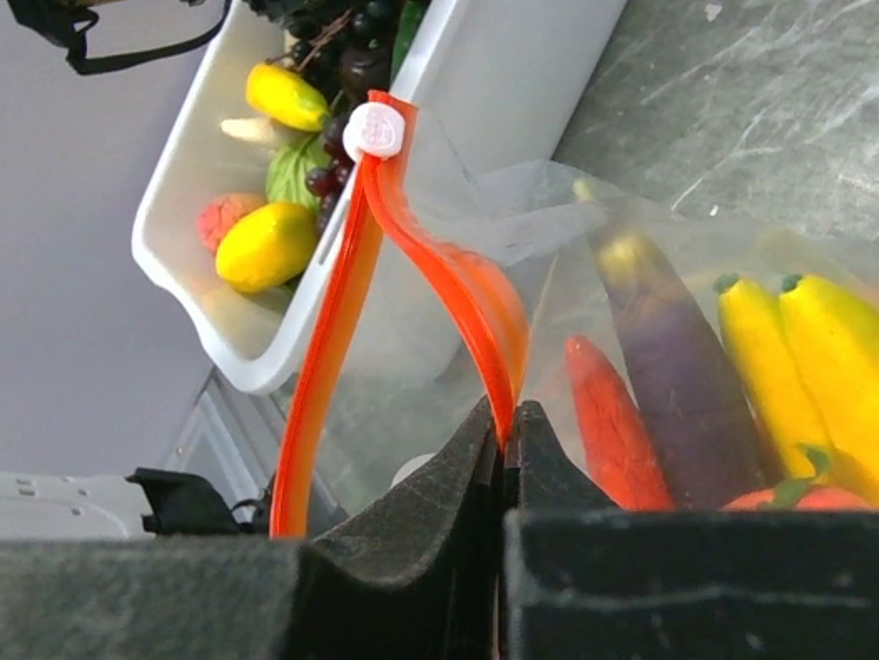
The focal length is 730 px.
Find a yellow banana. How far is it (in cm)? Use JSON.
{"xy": [747, 309], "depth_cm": 25.7}
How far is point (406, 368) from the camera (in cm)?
48.3
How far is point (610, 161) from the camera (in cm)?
47.1
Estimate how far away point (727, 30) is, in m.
0.44
